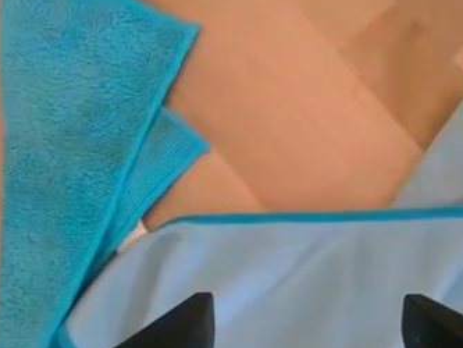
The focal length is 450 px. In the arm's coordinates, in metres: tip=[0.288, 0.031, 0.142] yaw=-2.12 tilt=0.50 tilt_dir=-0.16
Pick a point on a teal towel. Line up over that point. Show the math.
Teal towel: pixel (102, 148)
Going straight down, the gripper lands at: (347, 295)
Gap right in the picture ~ -0.152 m
Gap up in the picture ~ 0.091 m
Picture right, in the arm's axes = (cos(yaw), sin(yaw)) = (cos(-2.12), sin(-2.12)) = (-0.522, -0.853)
Picture up, in the arm's axes = (-sin(yaw), cos(yaw)) = (0.853, -0.522)
Move = gap right * picture right + gap up * picture up = -0.152 * (-0.522, -0.853) + 0.091 * (0.853, -0.522) = (0.157, 0.082) m
Target = tip + move = (0.288, 0.031) + (0.157, 0.082) = (0.445, 0.113) m
Distance to move = sqrt(0.157**2 + 0.082**2) = 0.177 m
Lined up before moving (within 0.02 m)? 0.177 >= 0.02, so no
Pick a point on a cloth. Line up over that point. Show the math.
Cloth: pixel (309, 276)
Going straight down, the gripper lands at: (347, 295)
Gap right in the picture ~ -0.022 m
Gap up in the picture ~ 0.010 m
Picture right, in the arm's axes = (cos(yaw), sin(yaw)) = (cos(-2.12), sin(-2.12)) = (-0.522, -0.853)
Picture up, in the arm's axes = (-sin(yaw), cos(yaw)) = (0.853, -0.522)
Move = gap right * picture right + gap up * picture up = -0.022 * (-0.522, -0.853) + 0.010 * (0.853, -0.522) = (0.020, 0.014) m
Target = tip + move = (0.288, 0.031) + (0.020, 0.014) = (0.308, 0.045) m
Distance to move = sqrt(0.020**2 + 0.014**2) = 0.024 m
Lined up before moving (within 0.02 m)? 0.024 >= 0.02, so no
